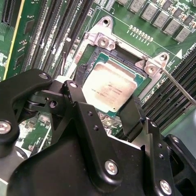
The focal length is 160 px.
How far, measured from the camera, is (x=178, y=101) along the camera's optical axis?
15.8 centimetres

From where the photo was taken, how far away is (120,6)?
4.62 inches

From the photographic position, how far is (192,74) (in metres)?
0.14

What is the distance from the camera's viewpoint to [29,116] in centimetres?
10.5

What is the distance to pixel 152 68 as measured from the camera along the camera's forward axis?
0.447ft

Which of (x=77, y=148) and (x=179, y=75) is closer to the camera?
(x=77, y=148)

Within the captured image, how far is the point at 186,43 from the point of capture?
0.425 ft

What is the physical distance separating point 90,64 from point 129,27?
0.04m

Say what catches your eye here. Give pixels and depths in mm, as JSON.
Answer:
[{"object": "cpu", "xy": [109, 87], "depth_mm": 147}]

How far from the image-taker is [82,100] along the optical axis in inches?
4.04

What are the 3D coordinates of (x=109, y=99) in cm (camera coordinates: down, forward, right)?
(0.1, 15.4, 1.1)

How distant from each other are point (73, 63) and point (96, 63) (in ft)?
0.07

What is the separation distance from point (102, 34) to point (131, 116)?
0.234ft

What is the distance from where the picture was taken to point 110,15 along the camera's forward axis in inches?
4.77

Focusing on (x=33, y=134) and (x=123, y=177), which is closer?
(x=123, y=177)

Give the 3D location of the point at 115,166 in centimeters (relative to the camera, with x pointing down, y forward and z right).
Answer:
(2.8, 6.6, 0.7)

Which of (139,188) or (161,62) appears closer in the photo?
(139,188)

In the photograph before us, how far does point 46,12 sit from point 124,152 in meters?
0.11
